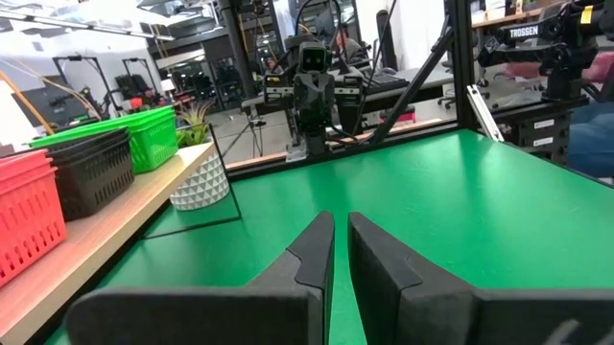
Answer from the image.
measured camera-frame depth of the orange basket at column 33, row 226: 22 cm
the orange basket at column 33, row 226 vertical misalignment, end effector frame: down by 5 cm
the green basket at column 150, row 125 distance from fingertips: 37 cm
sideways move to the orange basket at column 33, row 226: left by 21 cm
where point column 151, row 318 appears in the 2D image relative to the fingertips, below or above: below
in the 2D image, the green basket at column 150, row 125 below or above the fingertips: above
